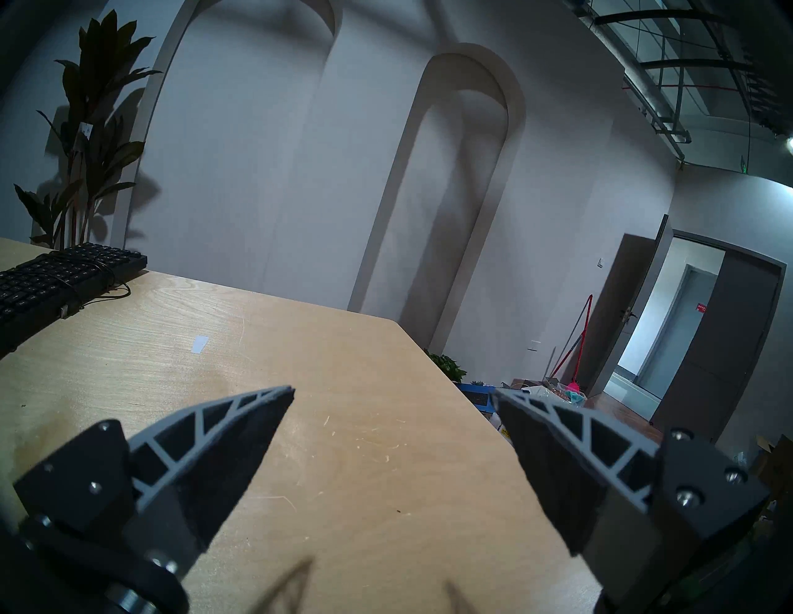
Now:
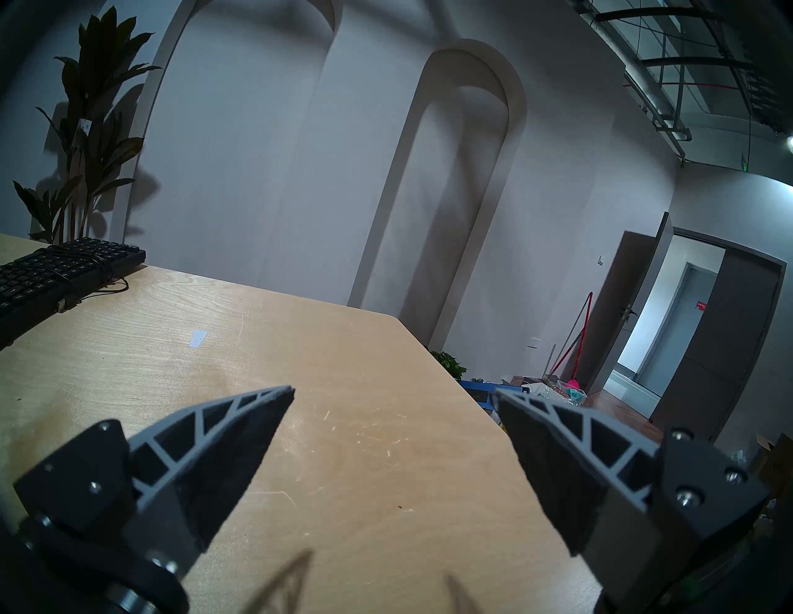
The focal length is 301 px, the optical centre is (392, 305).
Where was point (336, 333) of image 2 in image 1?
[336, 338]
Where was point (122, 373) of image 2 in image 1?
[125, 379]
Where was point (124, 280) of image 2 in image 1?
[126, 286]
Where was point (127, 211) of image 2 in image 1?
[128, 215]
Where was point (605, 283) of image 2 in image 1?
[605, 286]
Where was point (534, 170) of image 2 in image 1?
[534, 173]
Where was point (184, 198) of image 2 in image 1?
[185, 202]
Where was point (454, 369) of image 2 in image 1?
[454, 373]
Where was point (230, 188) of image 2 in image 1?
[231, 192]
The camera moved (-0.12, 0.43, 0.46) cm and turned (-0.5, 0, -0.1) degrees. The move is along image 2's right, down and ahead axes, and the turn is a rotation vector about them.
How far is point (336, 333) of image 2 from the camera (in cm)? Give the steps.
In image 1: (336, 338)
Lens distortion: small
Corrected for the turn = (336, 338) rotated by (0.5, 0, 0.1) degrees = (336, 335)
Parallax in y = 335 - 333 = 2 px, too small to triangulate
Depth by eye: about 49.3 cm
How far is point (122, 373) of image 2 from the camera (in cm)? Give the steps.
In image 1: (125, 379)
Lens distortion: too large to triangulate
Depth by eye: about 23.7 cm
